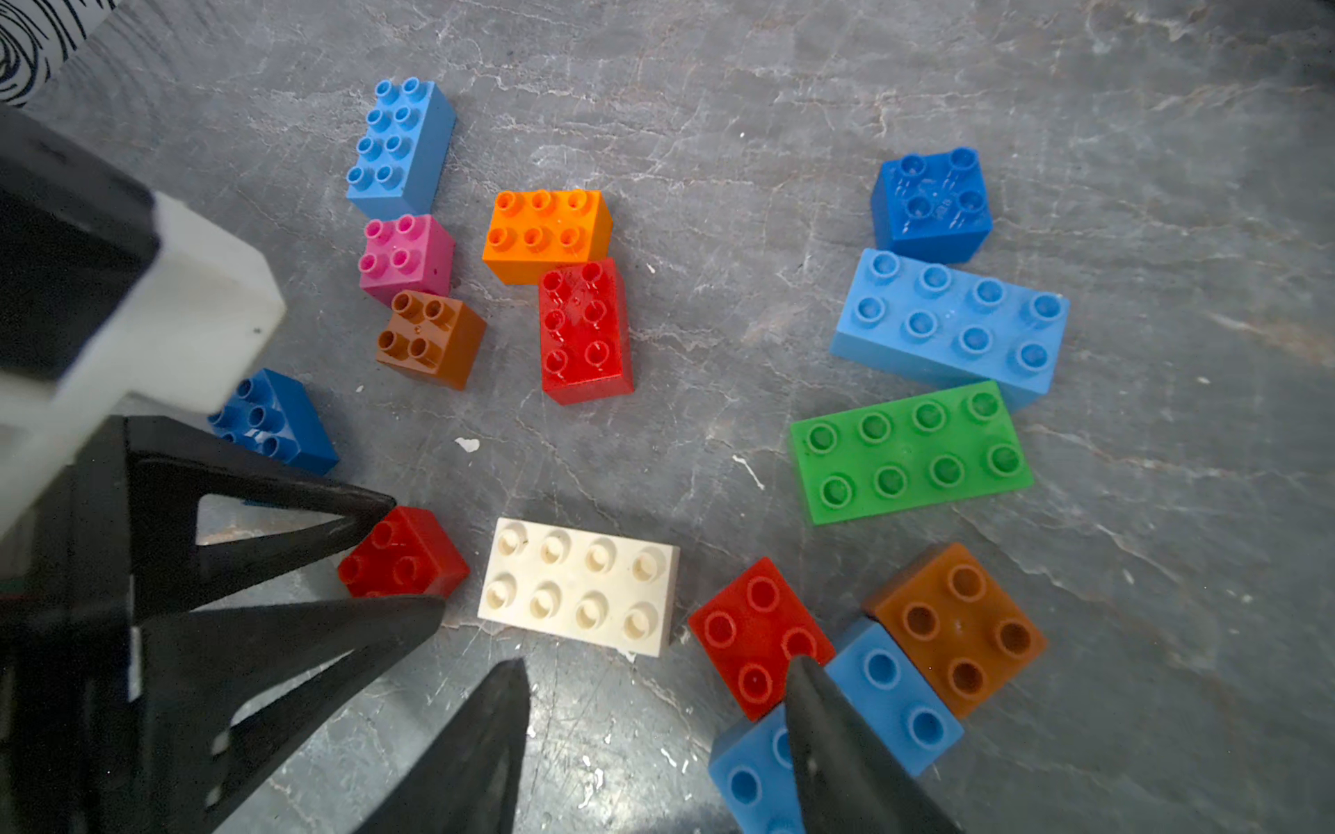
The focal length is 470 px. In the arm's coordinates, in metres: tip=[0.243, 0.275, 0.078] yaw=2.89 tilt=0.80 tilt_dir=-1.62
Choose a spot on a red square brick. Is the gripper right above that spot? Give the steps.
Red square brick: pixel (752, 620)
Where the gripper would land: (699, 641)
Error right in the picture ≈ 0.019 m
Error up in the picture ≈ 0.008 m
Picture right, in the arm's axes = (cos(yaw), sin(yaw)) = (cos(2.89), sin(2.89)) = (-0.969, 0.249)
Picture up, in the arm's axes = (-sin(yaw), cos(yaw)) = (-0.249, -0.969)
Move = error right · picture right + error up · picture up = 0.019 · (-0.969, 0.249) + 0.008 · (-0.249, -0.969) = (-0.020, -0.003) m
Target = tip + move = (0.243, 0.275) + (-0.020, -0.003) = (0.223, 0.272) m
Length of the move = √((-0.020)² + (-0.003)²) = 0.02022 m
Lined up (within 0.02 m)? 0.02022 ≥ 0.02, so no
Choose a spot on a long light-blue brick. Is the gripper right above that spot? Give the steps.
Long light-blue brick: pixel (954, 324)
Where the gripper would land: (699, 641)
Error right in the picture ≈ 0.088 m
Error up in the picture ≈ 0.093 m
Picture right, in the arm's axes = (cos(yaw), sin(yaw)) = (cos(2.89), sin(2.89)) = (-0.969, 0.249)
Picture up, in the arm's axes = (-sin(yaw), cos(yaw)) = (-0.249, -0.969)
Move = error right · picture right + error up · picture up = 0.088 · (-0.969, 0.249) + 0.093 · (-0.249, -0.969) = (-0.108, -0.068) m
Target = tip + move = (0.243, 0.275) + (-0.108, -0.068) = (0.135, 0.207) m
Length of the move = √((-0.108)² + (-0.068)²) = 0.128 m
Lined up (within 0.02 m)? 0.128 ≥ 0.02, so no
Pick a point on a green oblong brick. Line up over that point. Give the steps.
Green oblong brick: pixel (909, 450)
Where the gripper would land: (699, 641)
Error right in the picture ≈ 0.069 m
Error up in the picture ≈ 0.055 m
Picture right, in the arm's axes = (cos(yaw), sin(yaw)) = (cos(2.89), sin(2.89)) = (-0.969, 0.249)
Picture up, in the arm's axes = (-sin(yaw), cos(yaw)) = (-0.249, -0.969)
Move = error right · picture right + error up · picture up = 0.069 · (-0.969, 0.249) + 0.055 · (-0.249, -0.969) = (-0.081, -0.036) m
Target = tip + move = (0.243, 0.275) + (-0.081, -0.036) = (0.162, 0.239) m
Length of the move = √((-0.081)² + (-0.036)²) = 0.089 m
Lined up before the move (within 0.02 m)? 0.089 ≥ 0.02, so no
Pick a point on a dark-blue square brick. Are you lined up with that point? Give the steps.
Dark-blue square brick: pixel (933, 203)
Where the gripper would land: (699, 641)
Error right in the picture ≈ 0.086 m
Error up in the picture ≈ 0.134 m
Picture right, in the arm's axes = (cos(yaw), sin(yaw)) = (cos(2.89), sin(2.89)) = (-0.969, 0.249)
Picture up, in the arm's axes = (-sin(yaw), cos(yaw)) = (-0.249, -0.969)
Move = error right · picture right + error up · picture up = 0.086 · (-0.969, 0.249) + 0.134 · (-0.249, -0.969) = (-0.117, -0.108) m
Target = tip + move = (0.243, 0.275) + (-0.117, -0.108) = (0.126, 0.167) m
Length of the move = √((-0.117)² + (-0.108)²) = 0.159 m
Lined up (within 0.02 m)? 0.159 ≥ 0.02, so no
